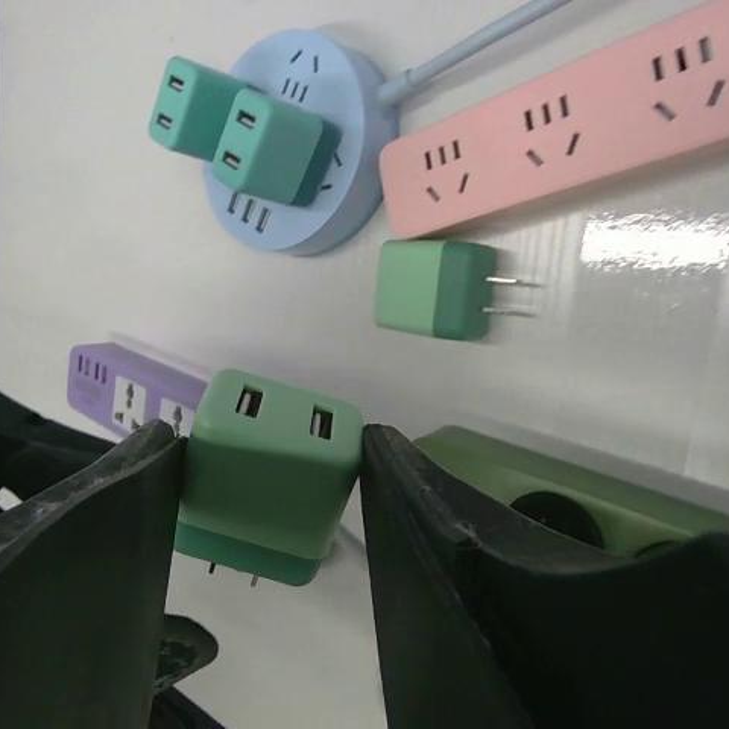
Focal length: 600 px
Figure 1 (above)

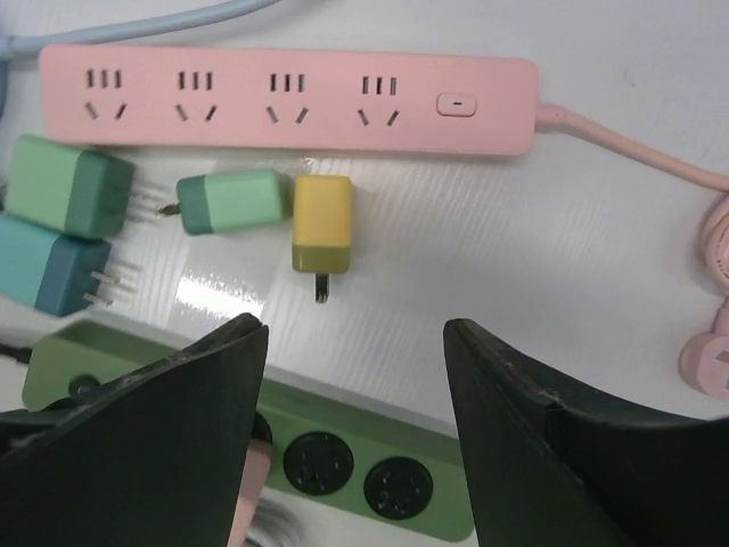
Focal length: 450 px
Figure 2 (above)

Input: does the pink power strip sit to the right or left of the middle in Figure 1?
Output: Right.
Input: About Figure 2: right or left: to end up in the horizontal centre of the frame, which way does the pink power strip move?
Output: Right.
